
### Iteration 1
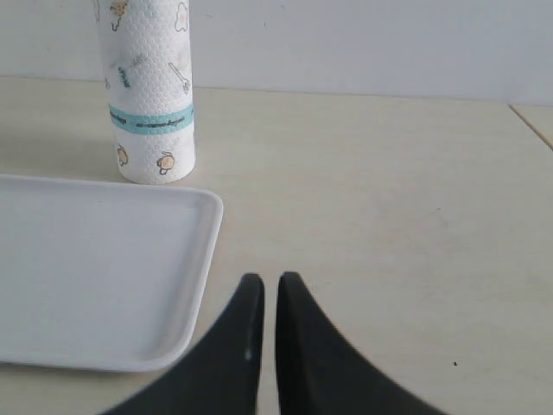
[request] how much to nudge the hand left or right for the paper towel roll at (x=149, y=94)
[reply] 0.11 meters to the left

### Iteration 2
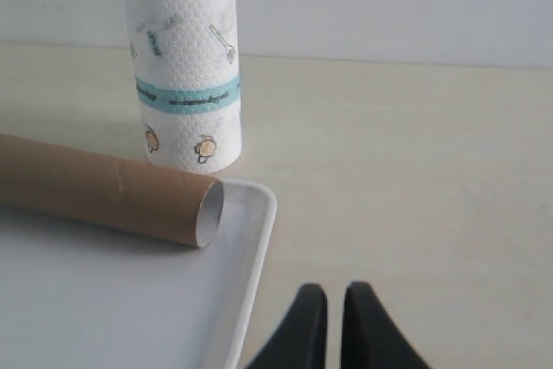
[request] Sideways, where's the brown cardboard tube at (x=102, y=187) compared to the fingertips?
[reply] 0.16 meters to the left
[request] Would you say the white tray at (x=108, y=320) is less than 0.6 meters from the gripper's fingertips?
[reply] yes
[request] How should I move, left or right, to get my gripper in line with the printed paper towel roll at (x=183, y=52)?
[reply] left

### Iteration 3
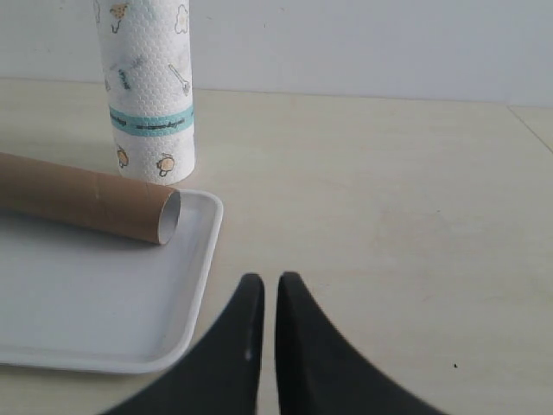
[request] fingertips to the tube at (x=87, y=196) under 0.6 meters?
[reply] yes
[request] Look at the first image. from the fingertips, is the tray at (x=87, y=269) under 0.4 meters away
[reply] yes
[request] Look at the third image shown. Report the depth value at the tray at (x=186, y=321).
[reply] 0.31 meters
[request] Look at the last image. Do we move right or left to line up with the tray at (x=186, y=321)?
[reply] left
